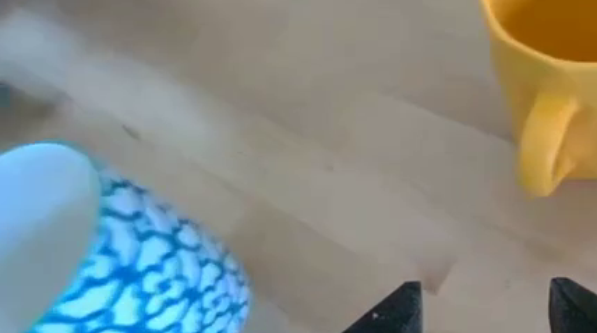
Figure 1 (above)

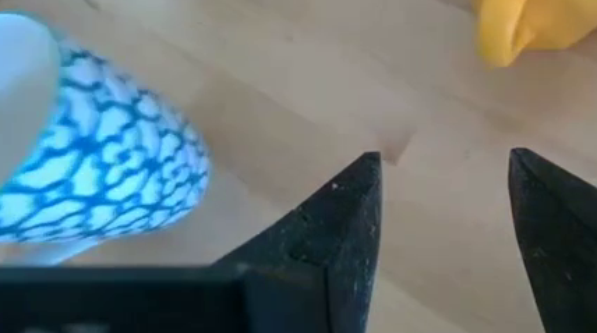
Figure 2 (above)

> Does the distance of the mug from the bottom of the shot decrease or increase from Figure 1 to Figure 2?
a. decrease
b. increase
b.
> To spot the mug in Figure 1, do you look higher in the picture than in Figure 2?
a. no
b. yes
a.
